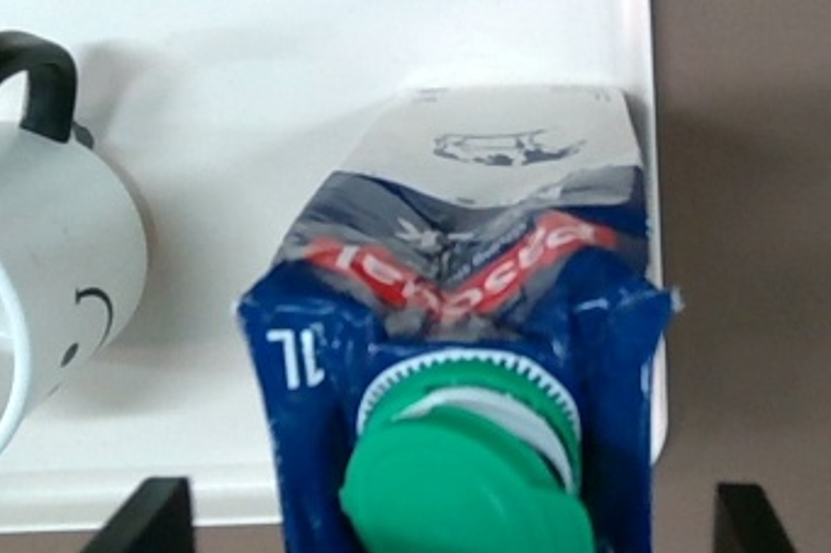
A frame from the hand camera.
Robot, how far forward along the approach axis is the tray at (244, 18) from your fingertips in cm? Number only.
15.0
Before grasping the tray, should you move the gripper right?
nope
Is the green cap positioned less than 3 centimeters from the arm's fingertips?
nope
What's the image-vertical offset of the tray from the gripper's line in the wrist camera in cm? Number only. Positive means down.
-9.2
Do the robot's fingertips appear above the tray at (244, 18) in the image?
nope
